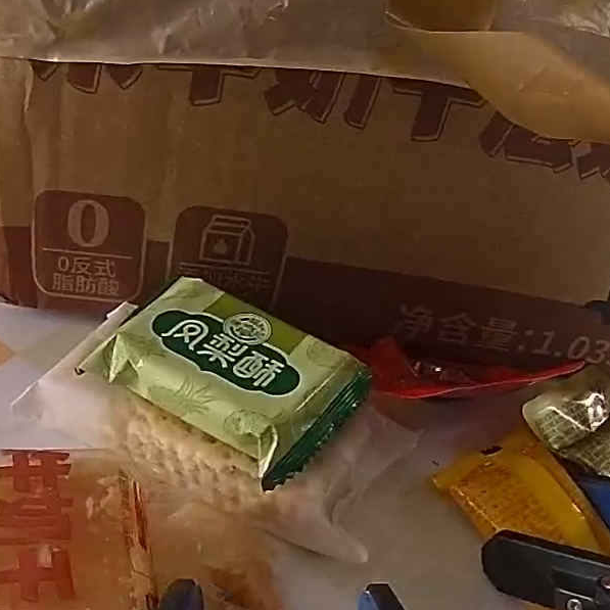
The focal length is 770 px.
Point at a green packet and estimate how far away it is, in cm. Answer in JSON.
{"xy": [241, 376], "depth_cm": 20.5}
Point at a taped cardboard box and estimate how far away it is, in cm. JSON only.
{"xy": [457, 39], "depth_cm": 16.9}
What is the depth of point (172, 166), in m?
0.22
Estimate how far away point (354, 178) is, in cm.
22.2
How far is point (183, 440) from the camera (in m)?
0.21
